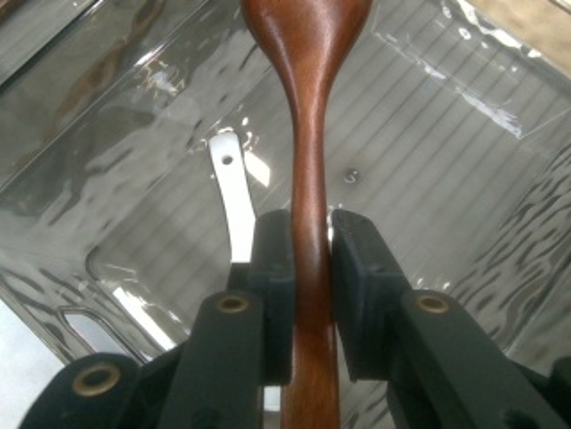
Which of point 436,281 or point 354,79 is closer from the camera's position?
point 436,281

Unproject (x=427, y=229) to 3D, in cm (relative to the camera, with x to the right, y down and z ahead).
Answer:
(7.3, 0.8, 20.0)

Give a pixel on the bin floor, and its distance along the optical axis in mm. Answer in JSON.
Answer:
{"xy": [436, 179], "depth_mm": 206}

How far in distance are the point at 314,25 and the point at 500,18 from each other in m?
0.183

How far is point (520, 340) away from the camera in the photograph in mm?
116

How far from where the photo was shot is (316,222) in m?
0.094

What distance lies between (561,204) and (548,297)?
62mm

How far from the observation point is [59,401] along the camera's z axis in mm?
52

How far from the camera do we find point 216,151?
196mm

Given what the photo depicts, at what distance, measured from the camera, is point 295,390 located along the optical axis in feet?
0.290

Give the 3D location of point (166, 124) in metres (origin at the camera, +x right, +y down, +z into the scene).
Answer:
(-0.054, -0.041, 0.176)

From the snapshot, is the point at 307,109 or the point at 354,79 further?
the point at 354,79

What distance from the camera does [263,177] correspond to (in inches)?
8.04

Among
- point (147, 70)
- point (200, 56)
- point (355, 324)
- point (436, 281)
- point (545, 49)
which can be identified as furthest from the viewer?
point (545, 49)

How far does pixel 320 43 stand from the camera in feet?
0.320

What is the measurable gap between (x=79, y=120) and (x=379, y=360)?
0.123 meters

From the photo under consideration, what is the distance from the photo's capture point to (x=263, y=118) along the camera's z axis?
0.212 metres
